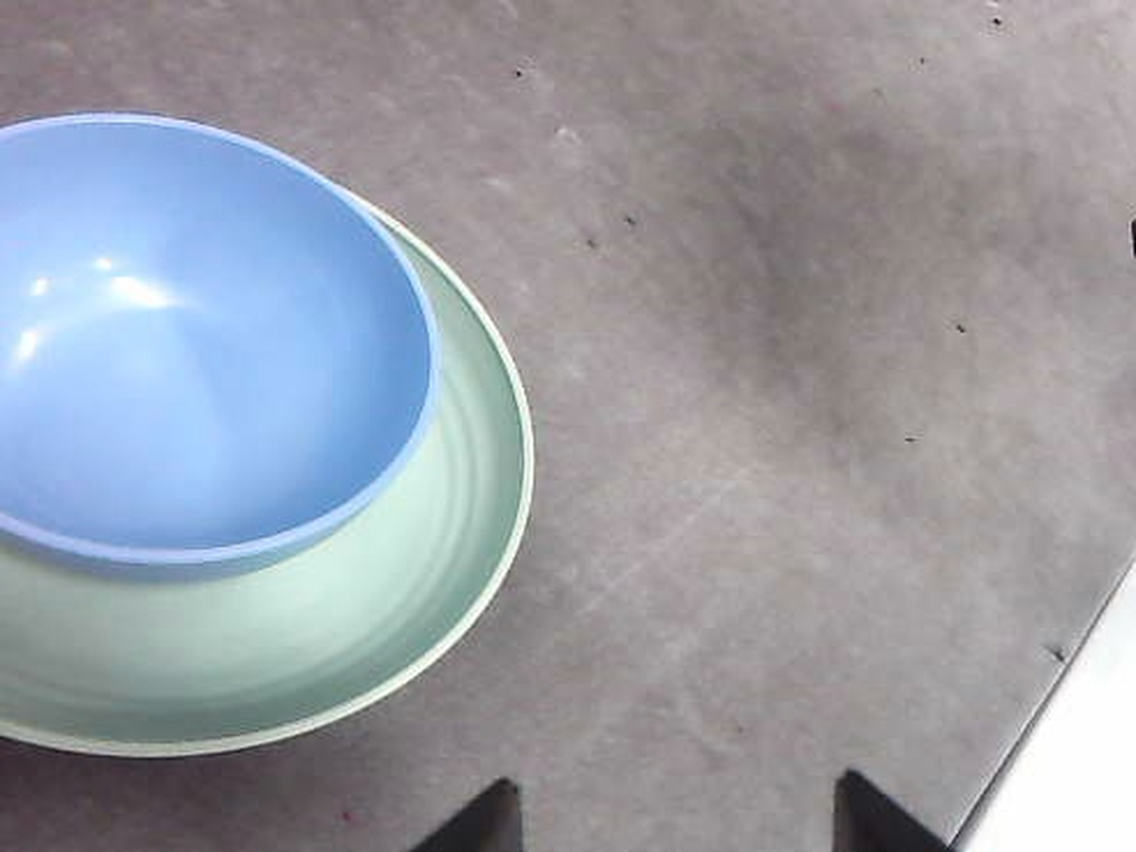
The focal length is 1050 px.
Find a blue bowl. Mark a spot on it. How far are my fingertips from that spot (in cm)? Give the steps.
Where the fingertips would meet: at (690, 807), depth ~ 12.3 cm
Blue bowl: at (160, 335), depth ~ 29.4 cm
Forward = object depth - fingertip depth = 29.4 - 12.3 = 17.1 cm
Right of the fingertips ~ -14.6 cm
Down from the fingertips ~ -9.1 cm
Straight-line distance = sqrt(forward**2 + right**2 + down**2) = sqrt(17.1**2 + (-14.6)**2 + (-9.1)**2) = 24.3 cm
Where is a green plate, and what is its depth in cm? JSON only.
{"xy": [423, 578], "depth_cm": 30.0}
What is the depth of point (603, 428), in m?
0.383
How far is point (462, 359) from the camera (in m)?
0.330
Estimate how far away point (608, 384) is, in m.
0.392
